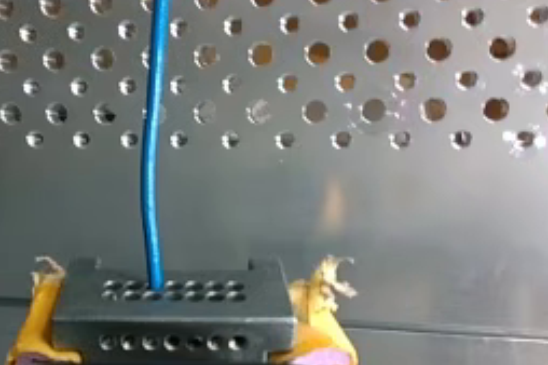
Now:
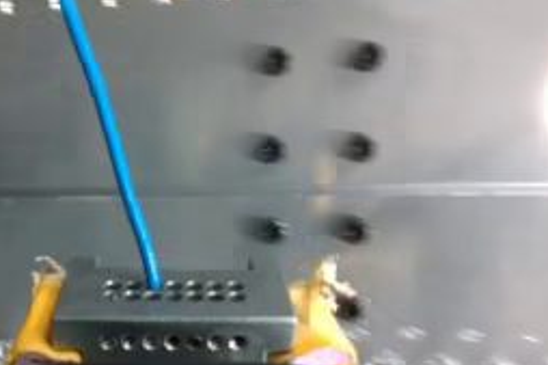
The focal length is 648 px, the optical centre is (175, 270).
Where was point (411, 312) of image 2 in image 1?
out of view
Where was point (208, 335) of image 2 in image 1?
moved
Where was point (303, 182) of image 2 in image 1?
out of view
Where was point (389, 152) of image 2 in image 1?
out of view
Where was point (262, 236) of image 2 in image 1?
out of view
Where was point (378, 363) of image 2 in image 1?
out of view
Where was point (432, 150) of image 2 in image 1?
out of view
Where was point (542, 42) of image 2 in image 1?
out of view
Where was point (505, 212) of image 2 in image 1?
out of view
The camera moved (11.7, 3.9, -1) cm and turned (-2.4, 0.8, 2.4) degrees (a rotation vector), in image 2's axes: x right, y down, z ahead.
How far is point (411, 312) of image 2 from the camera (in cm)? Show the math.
Same point in image 1: out of view, so can't triangulate
Depth: about 24.3 cm
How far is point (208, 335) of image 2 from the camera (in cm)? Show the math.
Same point in image 1: it moved, so can't triangulate
Depth: about 11.4 cm
